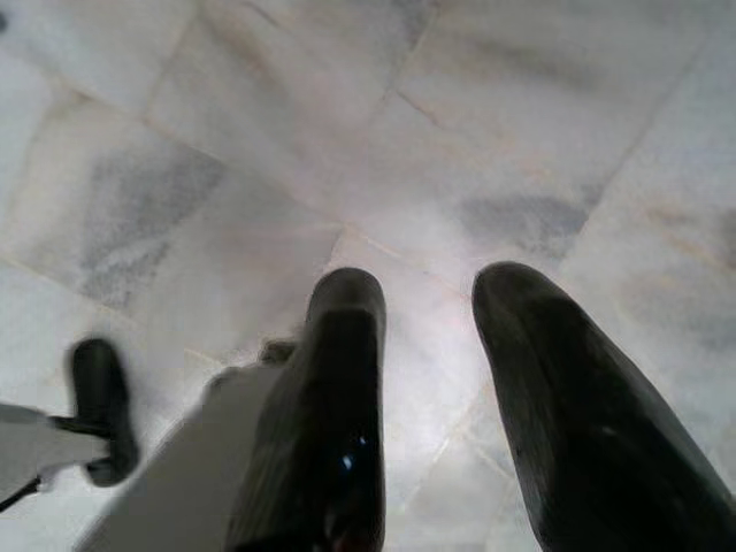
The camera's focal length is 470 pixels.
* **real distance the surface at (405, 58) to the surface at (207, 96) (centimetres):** 27.5
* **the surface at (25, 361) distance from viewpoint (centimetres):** 64.6
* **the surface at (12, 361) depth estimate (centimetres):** 64.6
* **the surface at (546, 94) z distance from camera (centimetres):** 62.6
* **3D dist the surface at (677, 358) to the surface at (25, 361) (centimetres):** 92.2
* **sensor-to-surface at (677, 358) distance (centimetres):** 65.0
